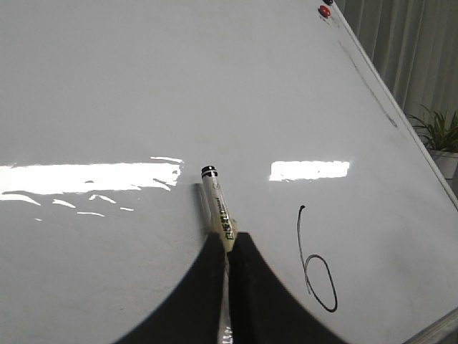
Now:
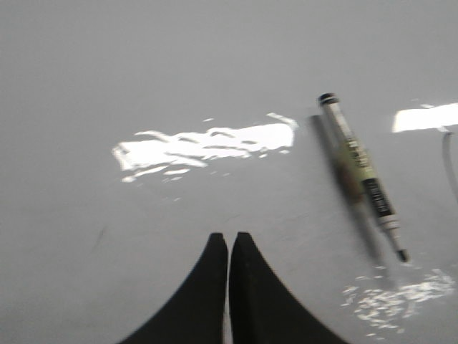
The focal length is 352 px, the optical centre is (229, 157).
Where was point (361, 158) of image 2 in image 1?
[231, 230]
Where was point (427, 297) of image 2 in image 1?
out of view
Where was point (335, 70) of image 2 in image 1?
[219, 142]
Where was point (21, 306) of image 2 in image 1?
out of view
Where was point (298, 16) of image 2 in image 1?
[190, 87]
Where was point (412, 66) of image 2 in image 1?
[281, 144]
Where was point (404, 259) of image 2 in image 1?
hidden
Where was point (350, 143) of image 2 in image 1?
[223, 215]
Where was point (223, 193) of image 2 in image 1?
[96, 260]
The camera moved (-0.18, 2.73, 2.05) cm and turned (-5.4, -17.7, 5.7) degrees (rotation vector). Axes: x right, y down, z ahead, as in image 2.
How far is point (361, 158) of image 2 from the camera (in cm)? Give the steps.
Match in image 1: (231, 230)
Lens distortion: small
With the camera's turn undone = (231, 230) rotated by (5.4, 17.7, -5.7) degrees = (349, 193)
Disparity in y = 193 - 158 = 35 px
Pixels from centre = 193 - 157 = 36 px
Depth = (focal length × move down - pixels from centre × move ahead) / disparity = (352 × 2.73 - 36 × 2.05) / 35 = (960.96 - 73.8) / 35 = 887.16 / 35 = 25.3 cm
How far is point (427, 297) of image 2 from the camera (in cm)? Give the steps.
Match in image 1: out of view, so can't triangulate
Depth by eye ≈ 25.1 cm
